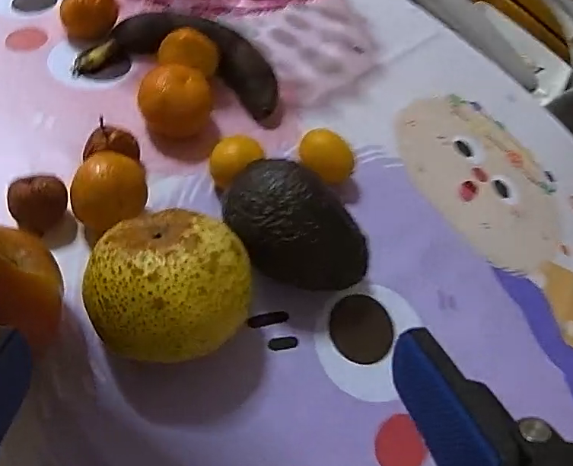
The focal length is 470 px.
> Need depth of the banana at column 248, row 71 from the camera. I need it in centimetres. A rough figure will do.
around 30 cm
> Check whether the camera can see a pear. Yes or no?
yes
